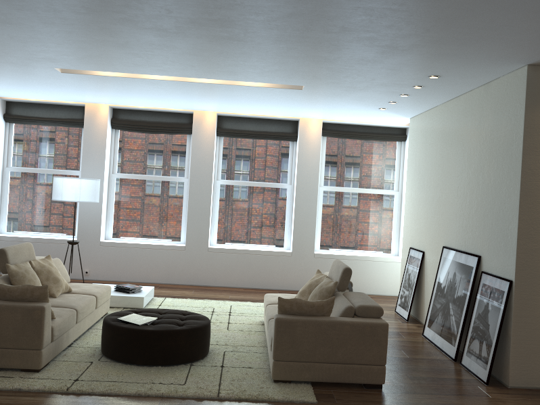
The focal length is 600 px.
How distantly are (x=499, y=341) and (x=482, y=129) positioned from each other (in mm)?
2256

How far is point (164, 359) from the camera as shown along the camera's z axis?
550 cm

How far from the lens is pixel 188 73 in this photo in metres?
6.96

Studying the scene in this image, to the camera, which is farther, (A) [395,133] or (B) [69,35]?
(A) [395,133]

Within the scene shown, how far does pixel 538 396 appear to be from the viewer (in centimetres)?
532

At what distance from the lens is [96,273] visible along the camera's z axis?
407 inches

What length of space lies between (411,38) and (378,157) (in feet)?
19.9

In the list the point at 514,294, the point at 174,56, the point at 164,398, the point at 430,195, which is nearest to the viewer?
the point at 164,398

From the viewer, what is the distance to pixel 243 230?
10.7m

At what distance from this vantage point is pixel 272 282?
10439 mm

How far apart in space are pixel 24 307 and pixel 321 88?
13.8 feet

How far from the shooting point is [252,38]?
17.1 ft

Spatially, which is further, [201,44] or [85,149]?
[85,149]

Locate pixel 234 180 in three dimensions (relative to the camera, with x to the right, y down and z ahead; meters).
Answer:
(-0.63, -0.39, 10.76)

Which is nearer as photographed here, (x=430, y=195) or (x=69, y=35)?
(x=69, y=35)

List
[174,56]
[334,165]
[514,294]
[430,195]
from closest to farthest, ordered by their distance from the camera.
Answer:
[514,294], [174,56], [430,195], [334,165]

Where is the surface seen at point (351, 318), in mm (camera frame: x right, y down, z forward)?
(726, 1035, 5340)

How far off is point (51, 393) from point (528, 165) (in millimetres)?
4541

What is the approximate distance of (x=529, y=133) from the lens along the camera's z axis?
5.50 meters

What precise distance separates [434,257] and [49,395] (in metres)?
5.10

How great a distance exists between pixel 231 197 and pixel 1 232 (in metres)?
4.07

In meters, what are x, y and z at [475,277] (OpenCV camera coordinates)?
(2.18, 0.80, 6.33)

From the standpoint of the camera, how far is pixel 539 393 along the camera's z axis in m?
5.42
